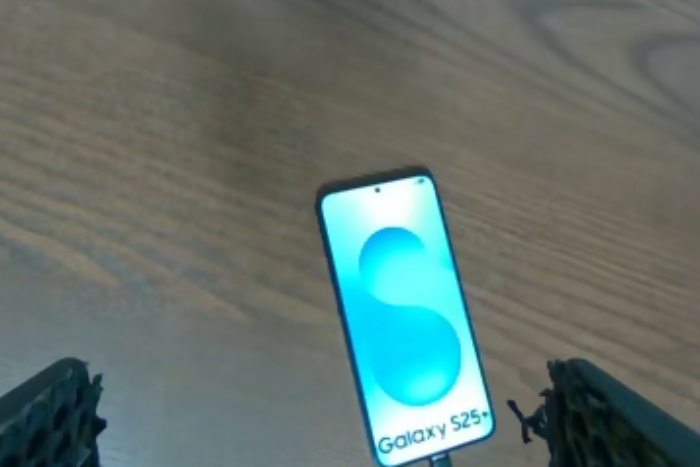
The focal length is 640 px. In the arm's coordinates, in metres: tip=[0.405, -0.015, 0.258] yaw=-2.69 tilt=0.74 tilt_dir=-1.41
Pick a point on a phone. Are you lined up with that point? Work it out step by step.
Phone: at (418, 369)
Going straight down, the gripper lands at: (191, 347)
Offset right in the image ≈ 0.127 m
Offset up in the image ≈ -0.011 m
Image right, in the arm's axes = (cos(yaw), sin(yaw)) = (cos(-2.69), sin(-2.69)) = (-0.900, -0.436)
Image up, in the arm's axes = (-sin(yaw), cos(yaw)) = (0.436, -0.900)
Move = offset right × image right + offset up × image up = 0.127 × (-0.900, -0.436) + (-0.011) × (0.436, -0.900) = (-0.119, -0.045) m
Target = tip + move = (0.405, -0.015) + (-0.119, -0.045) = (0.286, -0.060) m
Length of the move = √((-0.119)² + (-0.045)²) = 0.127 m
Lined up (within 0.02 m)? 0.127 ≥ 0.02, so no
